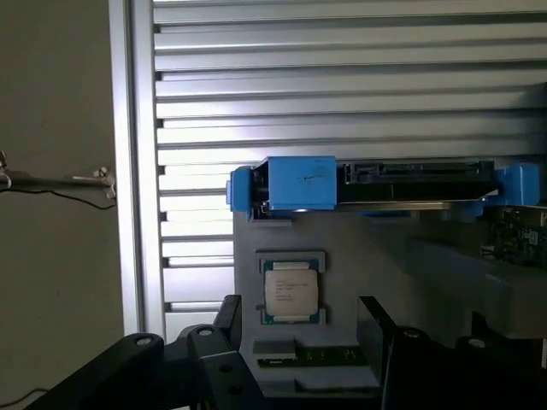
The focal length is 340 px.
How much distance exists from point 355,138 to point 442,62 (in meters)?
0.098

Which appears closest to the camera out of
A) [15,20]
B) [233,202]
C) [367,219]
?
[233,202]

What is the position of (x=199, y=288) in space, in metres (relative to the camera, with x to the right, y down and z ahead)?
(-0.064, 0.069, 0.292)

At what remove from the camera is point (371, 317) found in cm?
12.3

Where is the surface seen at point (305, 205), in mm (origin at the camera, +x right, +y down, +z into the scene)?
(12, -1, 126)

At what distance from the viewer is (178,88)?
286mm

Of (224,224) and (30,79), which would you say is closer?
(224,224)

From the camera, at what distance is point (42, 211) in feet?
3.672

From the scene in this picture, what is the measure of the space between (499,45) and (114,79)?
32.9 cm

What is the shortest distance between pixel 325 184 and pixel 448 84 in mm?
225

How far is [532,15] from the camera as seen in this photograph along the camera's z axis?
28.0 centimetres

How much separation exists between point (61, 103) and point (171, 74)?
3.446 feet

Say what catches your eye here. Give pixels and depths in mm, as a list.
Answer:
- cpu (291, 291): 269 mm

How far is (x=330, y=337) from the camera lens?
0.936 feet

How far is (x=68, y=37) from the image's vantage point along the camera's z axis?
109.6 centimetres

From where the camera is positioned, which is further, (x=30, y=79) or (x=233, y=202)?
(x=30, y=79)

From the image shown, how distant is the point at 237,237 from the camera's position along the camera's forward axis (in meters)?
0.283

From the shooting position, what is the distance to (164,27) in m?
0.285
